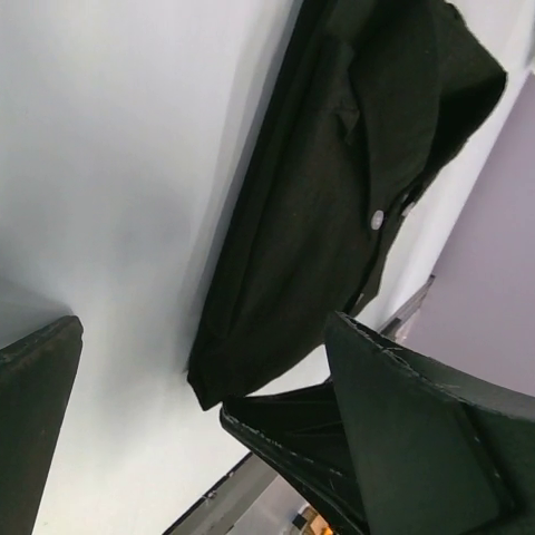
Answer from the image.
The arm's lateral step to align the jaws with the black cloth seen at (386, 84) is 8.6 cm right.
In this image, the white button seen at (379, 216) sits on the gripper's right.
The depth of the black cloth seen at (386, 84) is 20.0 cm.
